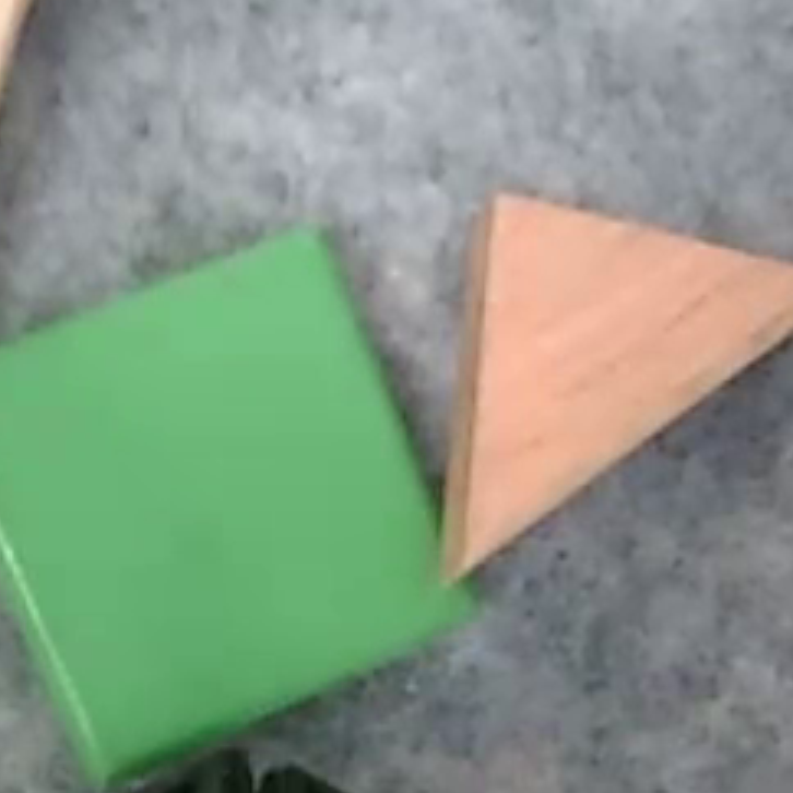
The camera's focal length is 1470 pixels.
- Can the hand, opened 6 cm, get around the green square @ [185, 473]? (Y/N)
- Y.
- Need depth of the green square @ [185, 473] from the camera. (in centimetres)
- ~11.9 cm.
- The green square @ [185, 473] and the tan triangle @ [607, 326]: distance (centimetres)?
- ~3.8 cm.
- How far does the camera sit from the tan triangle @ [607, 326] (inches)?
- ~5.0 in.
